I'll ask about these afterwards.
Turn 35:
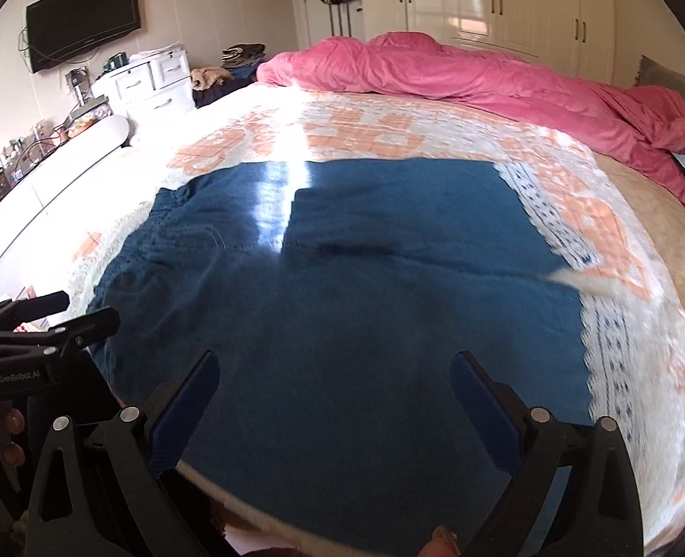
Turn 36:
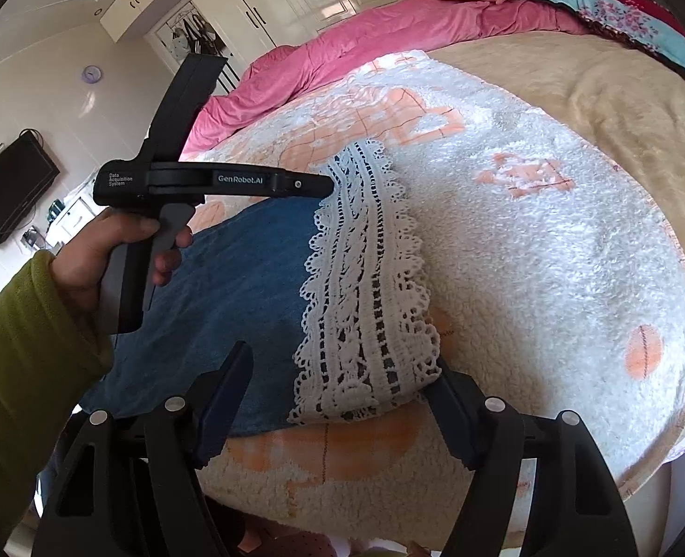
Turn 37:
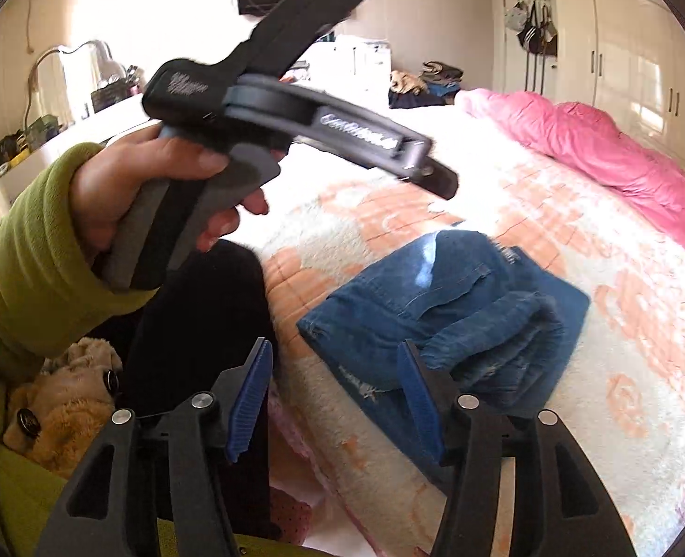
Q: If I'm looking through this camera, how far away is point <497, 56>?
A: 228.1 cm
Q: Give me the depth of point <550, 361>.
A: 19.0 cm
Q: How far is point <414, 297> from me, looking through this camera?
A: 21.9 cm
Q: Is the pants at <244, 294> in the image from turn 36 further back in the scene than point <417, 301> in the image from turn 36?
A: yes
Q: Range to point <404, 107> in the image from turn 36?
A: 28.6 cm
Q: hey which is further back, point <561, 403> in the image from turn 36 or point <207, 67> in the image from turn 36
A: point <207, 67> in the image from turn 36
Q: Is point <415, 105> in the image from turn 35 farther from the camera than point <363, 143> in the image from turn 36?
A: yes
